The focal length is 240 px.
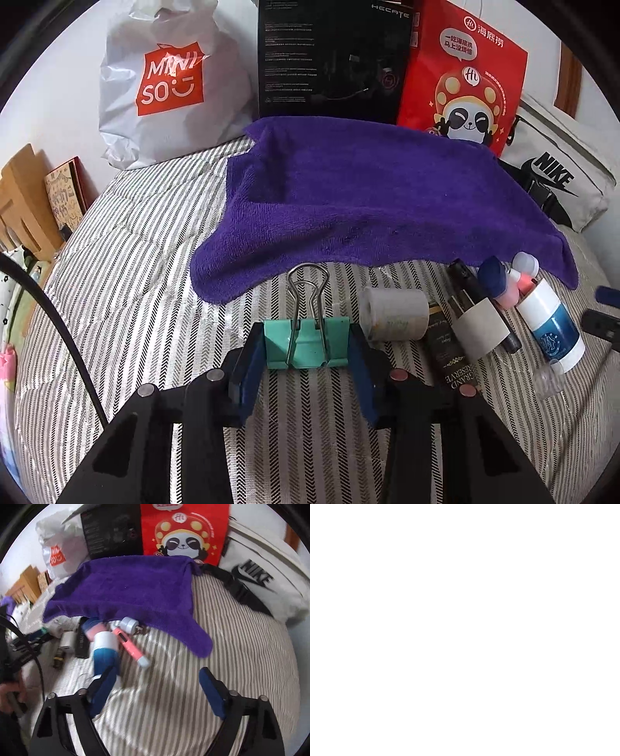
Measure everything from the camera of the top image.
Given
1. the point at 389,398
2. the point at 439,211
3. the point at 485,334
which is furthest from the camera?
the point at 439,211

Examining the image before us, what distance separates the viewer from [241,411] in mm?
64

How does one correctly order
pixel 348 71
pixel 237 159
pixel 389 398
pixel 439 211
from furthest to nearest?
pixel 348 71 → pixel 439 211 → pixel 237 159 → pixel 389 398

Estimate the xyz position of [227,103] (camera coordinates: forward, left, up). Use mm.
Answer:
(238, 101, 212)

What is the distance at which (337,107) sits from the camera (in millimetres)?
281

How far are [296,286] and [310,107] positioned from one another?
0.273 metres

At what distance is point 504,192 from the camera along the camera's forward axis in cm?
23.2

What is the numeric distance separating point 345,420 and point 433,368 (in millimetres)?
57

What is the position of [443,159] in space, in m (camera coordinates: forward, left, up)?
(0.273, -0.197, 0.157)

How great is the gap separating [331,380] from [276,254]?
7.8cm

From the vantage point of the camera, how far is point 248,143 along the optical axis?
0.938ft

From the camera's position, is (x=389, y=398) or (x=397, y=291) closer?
(x=389, y=398)

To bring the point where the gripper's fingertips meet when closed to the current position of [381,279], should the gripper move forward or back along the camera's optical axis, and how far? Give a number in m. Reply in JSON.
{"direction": "forward", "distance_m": 0.020}

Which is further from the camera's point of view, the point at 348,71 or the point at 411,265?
the point at 348,71

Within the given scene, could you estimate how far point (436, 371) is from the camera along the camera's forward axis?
0.354ft

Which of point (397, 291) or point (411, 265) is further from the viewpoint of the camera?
point (411, 265)

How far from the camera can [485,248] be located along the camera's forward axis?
0.478 feet

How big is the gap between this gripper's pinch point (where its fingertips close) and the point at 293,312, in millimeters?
13

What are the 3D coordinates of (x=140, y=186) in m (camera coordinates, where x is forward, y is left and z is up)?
(0.225, 0.200, 0.100)

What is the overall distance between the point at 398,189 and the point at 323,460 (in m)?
0.227

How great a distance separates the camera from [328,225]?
135 millimetres

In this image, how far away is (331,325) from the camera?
0.359ft

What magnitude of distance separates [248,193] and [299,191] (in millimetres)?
67

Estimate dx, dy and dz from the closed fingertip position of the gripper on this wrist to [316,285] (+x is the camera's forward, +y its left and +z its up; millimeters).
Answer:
(15, -7, 25)

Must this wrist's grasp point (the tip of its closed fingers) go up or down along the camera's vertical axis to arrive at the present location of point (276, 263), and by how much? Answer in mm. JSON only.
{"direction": "up", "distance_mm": 39}

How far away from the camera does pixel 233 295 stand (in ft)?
0.451

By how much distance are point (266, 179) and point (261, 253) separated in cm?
6.7
